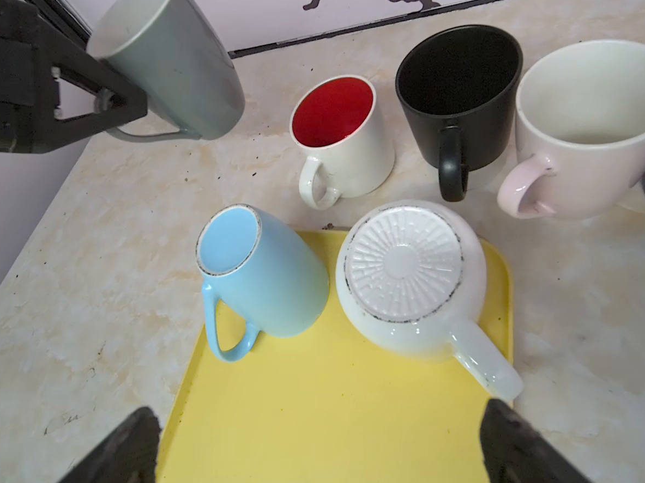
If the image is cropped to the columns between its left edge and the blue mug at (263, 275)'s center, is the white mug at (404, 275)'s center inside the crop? No.
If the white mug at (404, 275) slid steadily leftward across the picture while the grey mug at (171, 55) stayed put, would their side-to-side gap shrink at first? Yes.
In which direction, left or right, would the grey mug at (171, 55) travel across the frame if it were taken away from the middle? Left.
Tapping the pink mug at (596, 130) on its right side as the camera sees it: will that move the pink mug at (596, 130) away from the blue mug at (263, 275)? No.
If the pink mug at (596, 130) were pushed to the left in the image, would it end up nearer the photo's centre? Yes.
